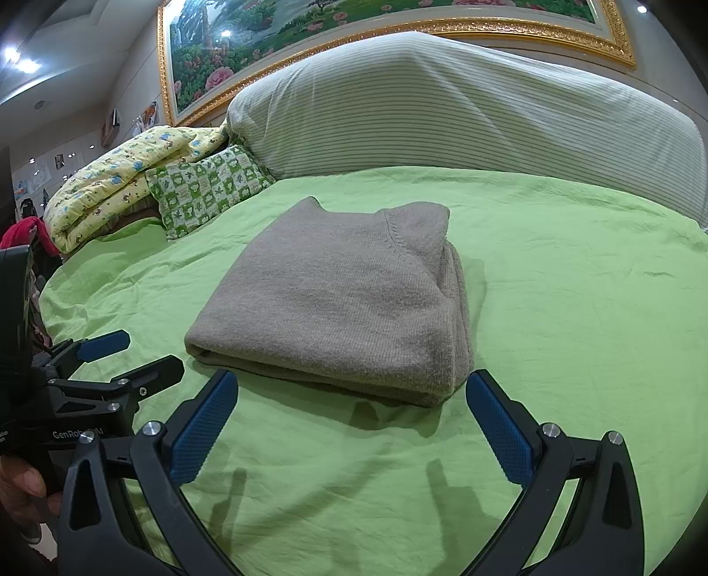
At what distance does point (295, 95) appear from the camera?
1.843 ft

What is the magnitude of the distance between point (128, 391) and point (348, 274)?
0.572 ft

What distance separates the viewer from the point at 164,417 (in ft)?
0.558

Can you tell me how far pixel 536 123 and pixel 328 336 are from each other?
600mm

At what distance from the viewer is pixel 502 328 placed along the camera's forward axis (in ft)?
0.663

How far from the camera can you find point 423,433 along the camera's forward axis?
15.1cm

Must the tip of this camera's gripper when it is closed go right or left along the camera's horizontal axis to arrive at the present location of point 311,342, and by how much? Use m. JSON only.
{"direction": "left", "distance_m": 0.026}

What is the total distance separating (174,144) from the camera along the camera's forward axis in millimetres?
575

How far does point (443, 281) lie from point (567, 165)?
49.8cm

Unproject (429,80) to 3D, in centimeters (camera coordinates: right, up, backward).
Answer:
(16.7, 45.4, -43.2)

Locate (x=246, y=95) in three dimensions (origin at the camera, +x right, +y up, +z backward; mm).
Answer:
(-325, 613, -636)

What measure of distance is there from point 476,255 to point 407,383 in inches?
8.79

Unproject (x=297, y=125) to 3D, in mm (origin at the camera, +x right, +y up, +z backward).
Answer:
(-142, 444, -614)

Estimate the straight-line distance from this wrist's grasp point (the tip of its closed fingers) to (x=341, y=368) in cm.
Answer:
2.9

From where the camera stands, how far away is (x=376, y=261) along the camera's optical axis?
21.9cm

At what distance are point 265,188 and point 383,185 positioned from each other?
369 mm

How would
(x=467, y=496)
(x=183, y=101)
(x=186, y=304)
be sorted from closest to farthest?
(x=467, y=496) < (x=186, y=304) < (x=183, y=101)

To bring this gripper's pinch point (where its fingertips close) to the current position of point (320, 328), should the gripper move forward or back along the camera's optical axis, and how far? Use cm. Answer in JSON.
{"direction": "forward", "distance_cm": 4.8}

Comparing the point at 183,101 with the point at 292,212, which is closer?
the point at 292,212

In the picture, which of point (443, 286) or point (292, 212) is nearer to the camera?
point (443, 286)

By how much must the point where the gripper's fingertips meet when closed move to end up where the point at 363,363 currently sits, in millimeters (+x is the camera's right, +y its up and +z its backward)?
(6, -3, -24)

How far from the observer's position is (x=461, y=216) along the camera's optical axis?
0.404 meters

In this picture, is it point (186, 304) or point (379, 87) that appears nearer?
point (186, 304)

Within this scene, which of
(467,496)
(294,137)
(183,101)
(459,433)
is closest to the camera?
(467,496)

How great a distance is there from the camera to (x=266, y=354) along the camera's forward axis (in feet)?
0.570

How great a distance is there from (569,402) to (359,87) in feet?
2.197

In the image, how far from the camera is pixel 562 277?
0.772ft
